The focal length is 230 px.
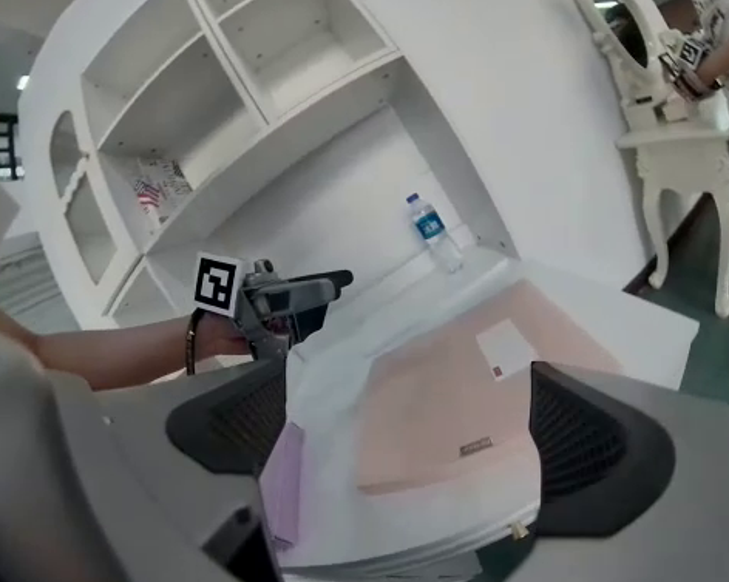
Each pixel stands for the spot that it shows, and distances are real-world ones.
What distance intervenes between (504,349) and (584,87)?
1013 millimetres

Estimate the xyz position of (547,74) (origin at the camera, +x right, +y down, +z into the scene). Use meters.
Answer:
(0.593, -0.713, 0.424)

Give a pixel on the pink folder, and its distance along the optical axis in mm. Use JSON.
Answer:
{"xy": [454, 394], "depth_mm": 282}

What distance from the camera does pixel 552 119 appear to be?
48.7cm

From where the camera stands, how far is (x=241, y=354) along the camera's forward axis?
0.269 metres

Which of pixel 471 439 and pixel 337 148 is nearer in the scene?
pixel 471 439

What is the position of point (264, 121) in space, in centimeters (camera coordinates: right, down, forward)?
(-19.5, -30.0, 35.2)

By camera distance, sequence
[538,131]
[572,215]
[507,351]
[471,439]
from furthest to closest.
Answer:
[572,215] > [538,131] > [507,351] > [471,439]

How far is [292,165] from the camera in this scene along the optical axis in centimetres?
61.6

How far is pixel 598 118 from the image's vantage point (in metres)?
0.449

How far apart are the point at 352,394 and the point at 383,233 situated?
0.441 meters

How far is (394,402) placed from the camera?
0.344 metres

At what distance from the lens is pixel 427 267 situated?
68.1cm

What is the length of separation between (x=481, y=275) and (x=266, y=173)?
0.586 m

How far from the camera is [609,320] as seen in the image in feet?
0.683

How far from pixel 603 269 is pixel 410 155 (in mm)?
918

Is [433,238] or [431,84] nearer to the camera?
[431,84]

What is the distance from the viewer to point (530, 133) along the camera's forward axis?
51.7 centimetres

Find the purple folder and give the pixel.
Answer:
(281,488)
